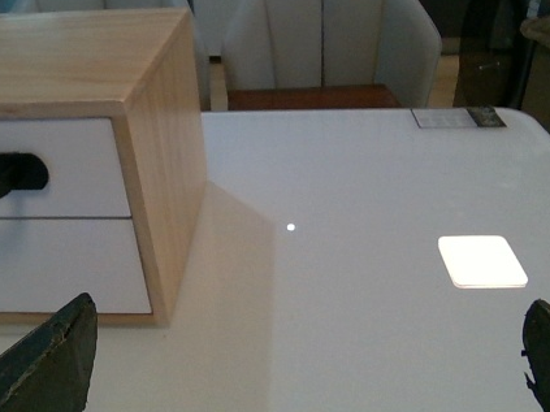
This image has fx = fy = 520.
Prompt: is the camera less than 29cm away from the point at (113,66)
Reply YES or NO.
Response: NO.

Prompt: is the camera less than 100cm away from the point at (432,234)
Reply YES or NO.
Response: YES.

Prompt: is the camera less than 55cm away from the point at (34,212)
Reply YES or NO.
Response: YES.

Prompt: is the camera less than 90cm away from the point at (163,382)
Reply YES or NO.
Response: YES.

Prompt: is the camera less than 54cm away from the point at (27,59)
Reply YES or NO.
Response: YES.

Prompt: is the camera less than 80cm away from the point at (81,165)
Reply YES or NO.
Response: YES.

